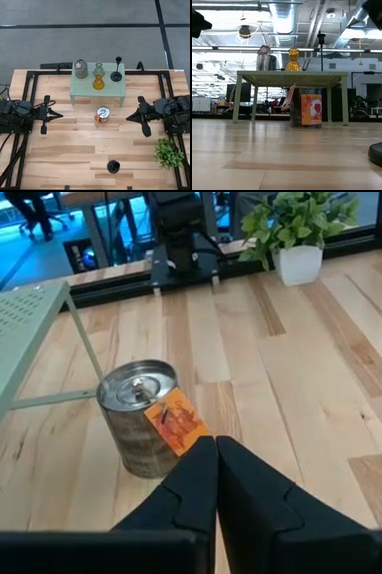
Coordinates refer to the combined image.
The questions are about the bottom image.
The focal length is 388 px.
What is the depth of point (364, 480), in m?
0.334
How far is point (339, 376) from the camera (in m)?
0.447
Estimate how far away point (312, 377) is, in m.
0.454
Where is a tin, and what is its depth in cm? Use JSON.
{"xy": [143, 419], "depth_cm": 33.1}
